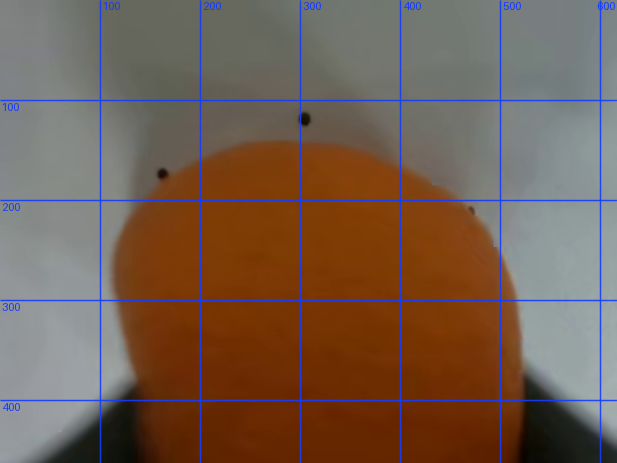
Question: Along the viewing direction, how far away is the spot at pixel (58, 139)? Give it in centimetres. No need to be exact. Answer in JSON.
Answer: {"value_cm": 12}

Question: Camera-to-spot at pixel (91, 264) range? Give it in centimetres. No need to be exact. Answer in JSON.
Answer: {"value_cm": 13}

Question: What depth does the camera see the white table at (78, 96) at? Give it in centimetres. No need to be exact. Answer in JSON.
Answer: {"value_cm": 12}

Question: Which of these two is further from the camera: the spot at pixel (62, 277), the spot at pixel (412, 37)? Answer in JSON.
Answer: {"value": "spot at pixel (62, 277)"}

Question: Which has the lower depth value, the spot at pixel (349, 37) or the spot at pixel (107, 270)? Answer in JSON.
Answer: {"value": "spot at pixel (349, 37)"}

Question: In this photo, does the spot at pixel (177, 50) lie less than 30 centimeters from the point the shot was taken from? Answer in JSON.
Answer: {"value": true}

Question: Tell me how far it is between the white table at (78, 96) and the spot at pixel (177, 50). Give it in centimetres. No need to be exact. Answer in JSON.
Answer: {"value_cm": 2}

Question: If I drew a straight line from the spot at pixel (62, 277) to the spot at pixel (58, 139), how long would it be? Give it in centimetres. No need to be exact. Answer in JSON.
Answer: {"value_cm": 3}

